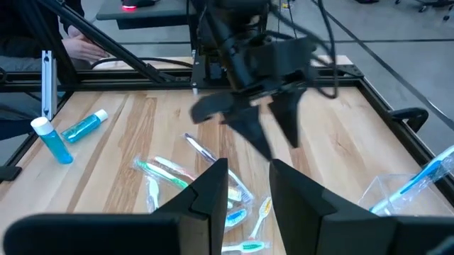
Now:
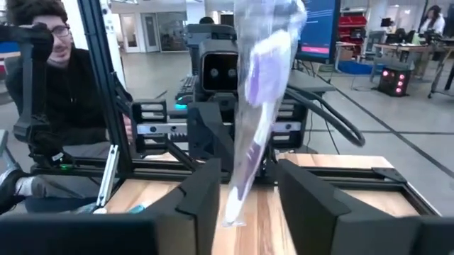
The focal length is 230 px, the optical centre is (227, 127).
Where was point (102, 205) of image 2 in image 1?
[49, 119]
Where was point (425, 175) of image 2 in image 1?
[378, 81]
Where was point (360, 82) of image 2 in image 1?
out of view
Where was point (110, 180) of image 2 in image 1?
[52, 93]
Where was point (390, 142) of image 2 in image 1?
[353, 50]
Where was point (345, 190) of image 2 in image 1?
[306, 87]
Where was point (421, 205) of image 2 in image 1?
[374, 99]
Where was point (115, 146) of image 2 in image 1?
[48, 52]
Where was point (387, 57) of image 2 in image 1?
out of view
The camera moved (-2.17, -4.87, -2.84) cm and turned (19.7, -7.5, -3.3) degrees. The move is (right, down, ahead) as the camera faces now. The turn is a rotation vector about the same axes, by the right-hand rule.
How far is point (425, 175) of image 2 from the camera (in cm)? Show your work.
Same point in image 1: (378, 81)
Lens distortion: small
Without the rotation = (378, 81) rotated by (-19.7, 7.5, 3.3) degrees = (425, 171)
Shift in y = 171 − 175 = -4 px, too small to triangulate
Depth ≈ 201.4 cm
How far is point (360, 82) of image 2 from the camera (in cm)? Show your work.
Same point in image 1: out of view, so can't triangulate
Depth ≈ 478.4 cm
